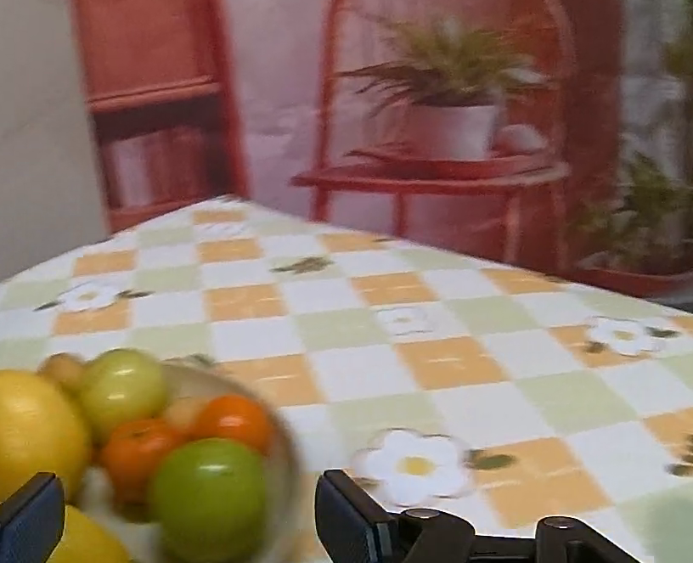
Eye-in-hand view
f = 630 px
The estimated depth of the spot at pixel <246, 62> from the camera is 842 millimetres.
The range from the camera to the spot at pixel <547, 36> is 918 millimetres.
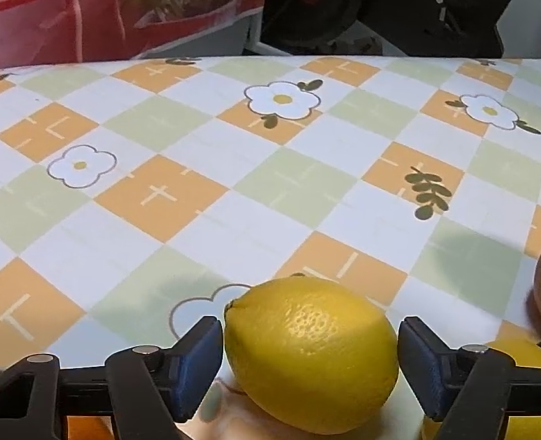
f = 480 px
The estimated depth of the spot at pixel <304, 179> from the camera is 288 millimetres.
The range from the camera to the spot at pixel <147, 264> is 232 millimetres.
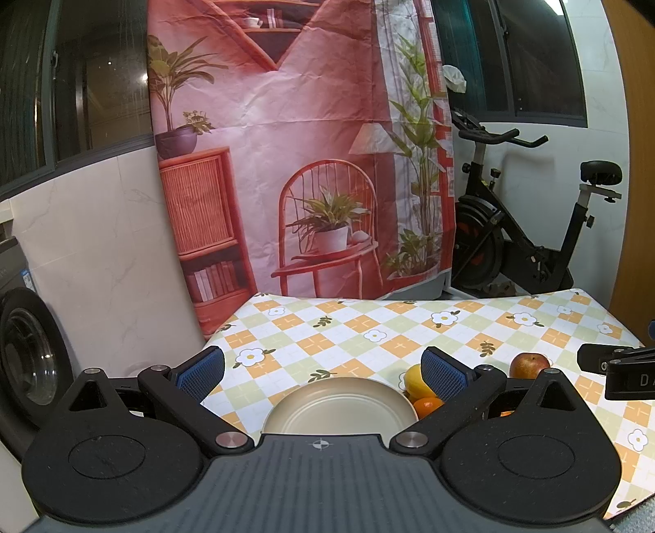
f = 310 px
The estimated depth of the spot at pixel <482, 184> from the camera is 1328 millimetres.
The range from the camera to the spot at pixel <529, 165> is 1280 millimetres.
